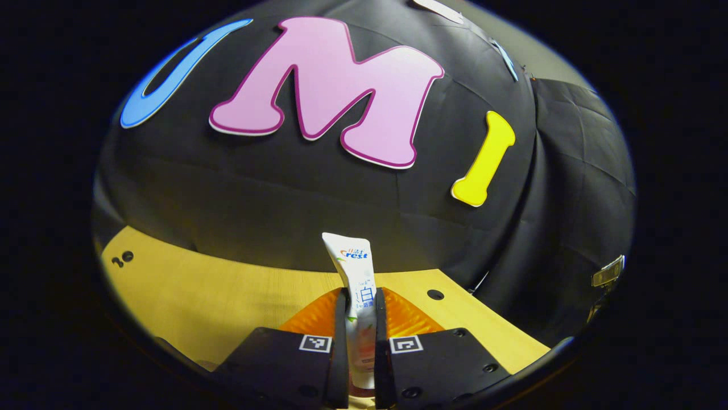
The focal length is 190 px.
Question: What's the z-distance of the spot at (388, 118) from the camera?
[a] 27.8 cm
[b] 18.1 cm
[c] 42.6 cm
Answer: a

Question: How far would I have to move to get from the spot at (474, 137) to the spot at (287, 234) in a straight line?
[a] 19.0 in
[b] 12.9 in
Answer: a

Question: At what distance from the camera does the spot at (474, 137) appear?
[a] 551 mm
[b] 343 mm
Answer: b

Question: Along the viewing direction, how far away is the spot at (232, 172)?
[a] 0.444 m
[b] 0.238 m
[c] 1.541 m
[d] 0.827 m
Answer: b

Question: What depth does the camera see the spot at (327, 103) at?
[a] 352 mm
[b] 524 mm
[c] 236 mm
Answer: c

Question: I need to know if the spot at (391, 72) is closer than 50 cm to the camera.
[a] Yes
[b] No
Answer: a

